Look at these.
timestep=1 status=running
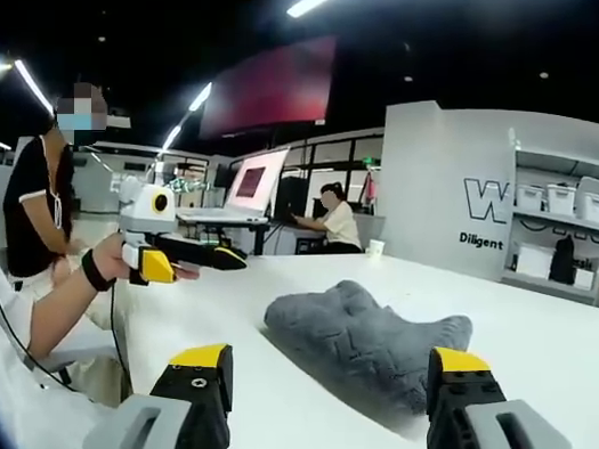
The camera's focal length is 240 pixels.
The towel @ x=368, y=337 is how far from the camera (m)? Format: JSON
{"value_m": 0.21}

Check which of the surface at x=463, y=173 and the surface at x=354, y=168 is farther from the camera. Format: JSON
{"value": "surface at x=354, y=168"}

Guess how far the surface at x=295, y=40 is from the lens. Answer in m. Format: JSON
{"value_m": 0.69}

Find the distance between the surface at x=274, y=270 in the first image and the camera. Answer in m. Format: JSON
{"value_m": 0.65}

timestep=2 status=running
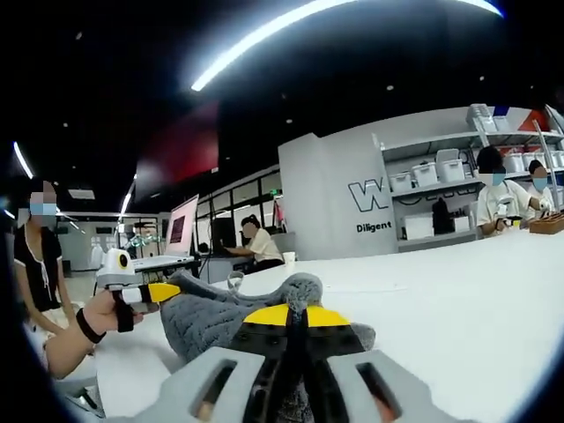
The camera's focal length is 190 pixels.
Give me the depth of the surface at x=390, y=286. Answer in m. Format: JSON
{"value_m": 0.43}

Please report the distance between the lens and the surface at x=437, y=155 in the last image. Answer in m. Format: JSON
{"value_m": 1.56}

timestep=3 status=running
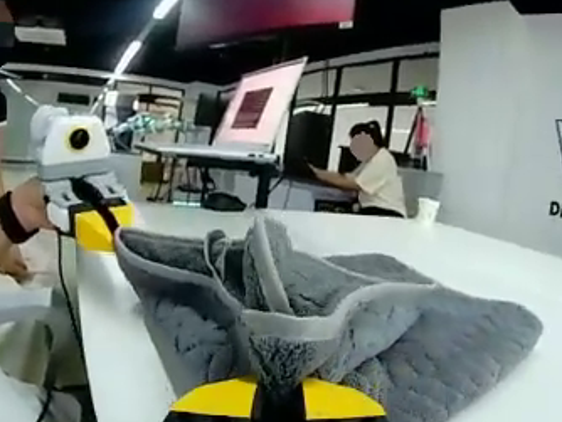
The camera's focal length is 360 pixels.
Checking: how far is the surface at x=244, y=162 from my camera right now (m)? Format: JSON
{"value_m": 0.78}

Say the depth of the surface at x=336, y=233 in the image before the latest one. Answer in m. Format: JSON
{"value_m": 2.81}

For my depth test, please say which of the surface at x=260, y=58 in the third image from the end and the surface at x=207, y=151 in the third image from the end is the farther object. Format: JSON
{"value": "surface at x=207, y=151 in the third image from the end"}

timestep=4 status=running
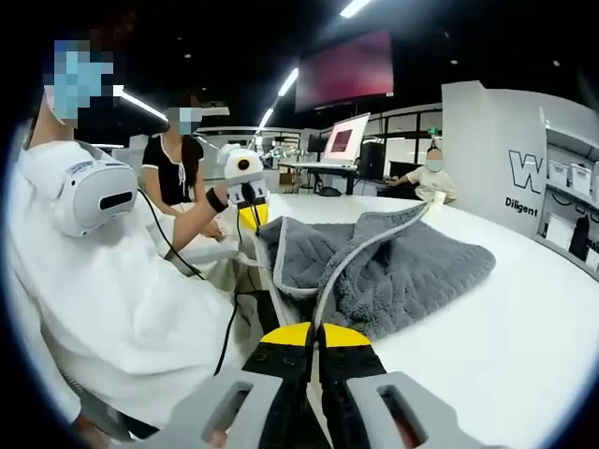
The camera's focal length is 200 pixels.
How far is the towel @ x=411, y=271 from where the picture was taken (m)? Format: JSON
{"value_m": 0.18}

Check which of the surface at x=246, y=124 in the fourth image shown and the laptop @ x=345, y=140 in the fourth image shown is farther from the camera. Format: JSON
{"value": "surface at x=246, y=124 in the fourth image shown"}

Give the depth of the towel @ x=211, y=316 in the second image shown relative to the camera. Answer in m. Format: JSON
{"value_m": 0.15}

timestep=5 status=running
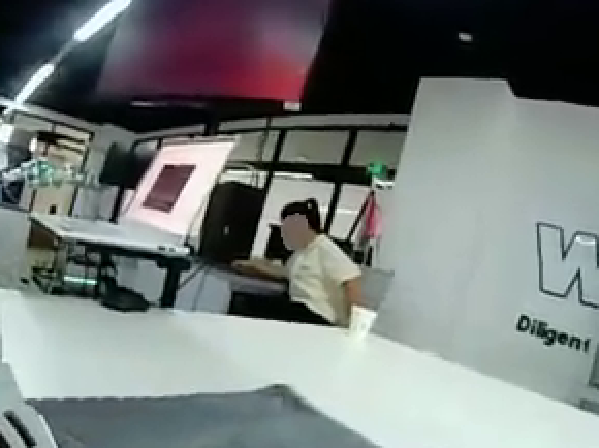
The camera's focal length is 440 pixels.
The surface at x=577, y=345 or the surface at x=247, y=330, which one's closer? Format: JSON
{"value": "surface at x=247, y=330"}

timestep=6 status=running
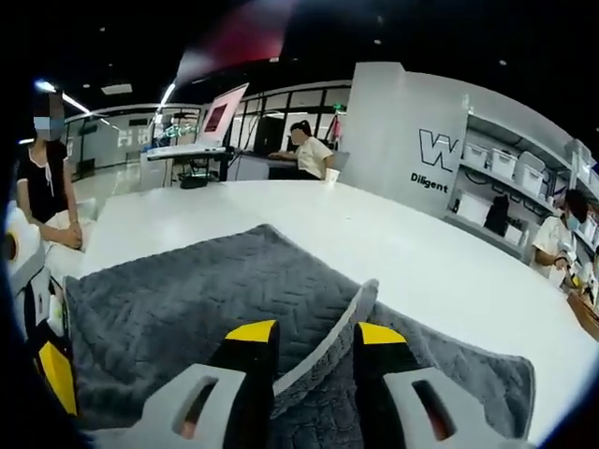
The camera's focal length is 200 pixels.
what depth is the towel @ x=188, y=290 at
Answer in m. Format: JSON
{"value_m": 0.17}

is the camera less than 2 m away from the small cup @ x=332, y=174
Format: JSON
{"value": true}

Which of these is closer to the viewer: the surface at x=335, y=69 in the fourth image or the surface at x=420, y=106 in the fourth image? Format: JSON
{"value": "surface at x=335, y=69 in the fourth image"}

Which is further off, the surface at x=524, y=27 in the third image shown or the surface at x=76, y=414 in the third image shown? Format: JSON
{"value": "surface at x=524, y=27 in the third image shown"}

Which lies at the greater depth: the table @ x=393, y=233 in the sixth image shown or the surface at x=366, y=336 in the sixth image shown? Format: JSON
{"value": "table @ x=393, y=233 in the sixth image shown"}

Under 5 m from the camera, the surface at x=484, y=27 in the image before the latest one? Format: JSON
{"value": true}

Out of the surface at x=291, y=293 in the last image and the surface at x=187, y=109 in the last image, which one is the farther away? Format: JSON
{"value": "surface at x=187, y=109 in the last image"}

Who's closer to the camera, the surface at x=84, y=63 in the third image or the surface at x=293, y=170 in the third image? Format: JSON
{"value": "surface at x=293, y=170 in the third image"}

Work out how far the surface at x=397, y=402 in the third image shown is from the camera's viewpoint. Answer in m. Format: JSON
{"value_m": 0.15}

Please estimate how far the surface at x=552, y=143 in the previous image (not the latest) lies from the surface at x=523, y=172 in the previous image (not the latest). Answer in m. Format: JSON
{"value_m": 0.31}

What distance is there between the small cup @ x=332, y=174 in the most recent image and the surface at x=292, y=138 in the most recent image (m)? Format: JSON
{"value_m": 1.53}

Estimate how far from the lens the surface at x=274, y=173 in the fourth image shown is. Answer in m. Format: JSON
{"value_m": 3.97}

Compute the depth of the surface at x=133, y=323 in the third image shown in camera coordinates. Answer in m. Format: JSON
{"value_m": 0.22}

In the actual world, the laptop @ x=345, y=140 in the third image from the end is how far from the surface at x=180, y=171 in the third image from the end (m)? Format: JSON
{"value_m": 0.79}

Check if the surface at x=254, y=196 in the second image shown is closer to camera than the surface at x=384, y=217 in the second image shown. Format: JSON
{"value": false}

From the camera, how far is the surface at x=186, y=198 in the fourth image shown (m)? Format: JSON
{"value_m": 0.85}

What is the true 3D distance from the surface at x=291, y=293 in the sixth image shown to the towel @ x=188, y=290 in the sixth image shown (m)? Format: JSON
{"value_m": 0.11}

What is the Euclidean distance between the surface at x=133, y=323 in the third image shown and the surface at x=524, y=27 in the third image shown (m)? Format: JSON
{"value_m": 3.32}

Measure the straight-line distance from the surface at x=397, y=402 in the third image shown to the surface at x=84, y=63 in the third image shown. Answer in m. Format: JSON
{"value_m": 6.82}

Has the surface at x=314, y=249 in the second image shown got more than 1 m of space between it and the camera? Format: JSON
{"value": true}

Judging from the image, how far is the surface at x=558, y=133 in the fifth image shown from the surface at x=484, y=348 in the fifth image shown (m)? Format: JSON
{"value_m": 1.61}

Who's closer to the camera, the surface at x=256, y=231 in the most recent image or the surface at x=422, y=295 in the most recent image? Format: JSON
{"value": "surface at x=422, y=295 in the most recent image"}

